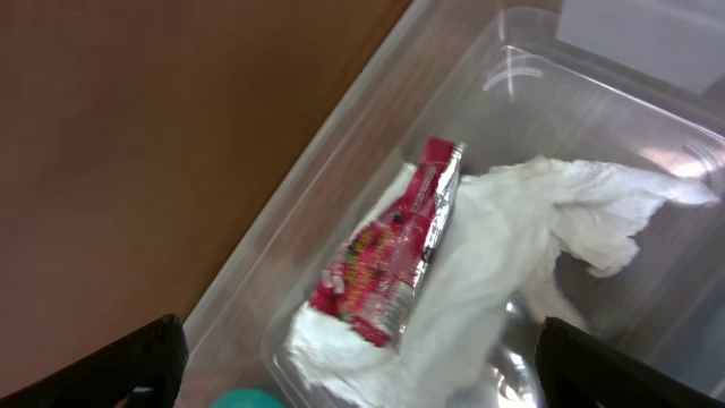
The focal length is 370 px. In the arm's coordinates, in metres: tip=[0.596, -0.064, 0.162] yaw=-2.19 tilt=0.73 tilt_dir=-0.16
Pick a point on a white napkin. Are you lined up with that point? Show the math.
White napkin: at (547, 205)
Spot straight below the gripper: (443, 306)
Offset right in the picture ≈ 0.060 m
Offset up in the picture ≈ 0.057 m
Picture right, in the arm's axes = (cos(yaw), sin(yaw)) = (cos(-2.19), sin(-2.19)) = (-0.580, -0.814)
Picture up, in the arm's axes = (-sin(yaw), cos(yaw)) = (0.814, -0.580)
Move = offset right × picture right + offset up × picture up = 0.060 × (-0.580, -0.814) + 0.057 × (0.814, -0.580) = (0.012, -0.082) m
Target = tip + move = (0.596, -0.064) + (0.012, -0.082) = (0.608, -0.146) m
Distance to move = √(0.012² + (-0.082)²) = 0.083 m
Lined up (within 0.02 m)? 0.083 ≥ 0.02, so no
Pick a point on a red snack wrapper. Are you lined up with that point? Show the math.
Red snack wrapper: at (370, 281)
Spot straight below the gripper: (443, 306)
Offset right in the picture ≈ -0.046 m
Offset up in the picture ≈ 0.014 m
Picture right, in the arm's axes = (cos(yaw), sin(yaw)) = (cos(-2.19), sin(-2.19)) = (-0.580, -0.814)
Picture up, in the arm's axes = (-sin(yaw), cos(yaw)) = (0.814, -0.580)
Move = offset right × picture right + offset up × picture up = -0.046 × (-0.580, -0.814) + 0.014 × (0.814, -0.580) = (0.038, 0.029) m
Target = tip + move = (0.596, -0.064) + (0.038, 0.029) = (0.634, -0.035) m
Distance to move = √(0.038² + 0.029²) = 0.048 m
Lined up (within 0.02 m)? 0.048 ≥ 0.02, so no
